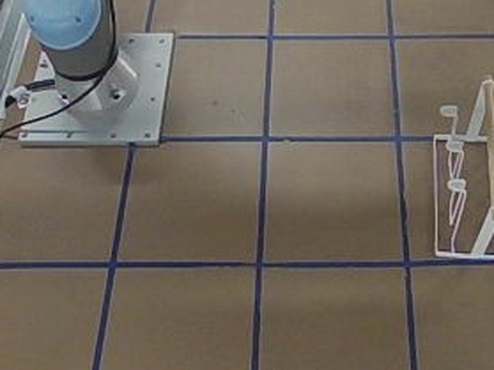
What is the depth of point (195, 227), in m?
1.095
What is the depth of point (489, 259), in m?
1.063
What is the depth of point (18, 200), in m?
1.119
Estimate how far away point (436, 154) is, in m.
1.148
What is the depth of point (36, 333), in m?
1.006
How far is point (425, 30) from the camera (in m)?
1.304
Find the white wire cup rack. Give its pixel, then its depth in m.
(477, 199), 1.114 m
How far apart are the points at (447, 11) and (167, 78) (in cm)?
57.2
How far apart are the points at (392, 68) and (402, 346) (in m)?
0.537
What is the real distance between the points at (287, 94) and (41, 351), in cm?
59.9
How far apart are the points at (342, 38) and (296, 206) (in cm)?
37.9
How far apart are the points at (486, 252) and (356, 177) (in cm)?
25.2
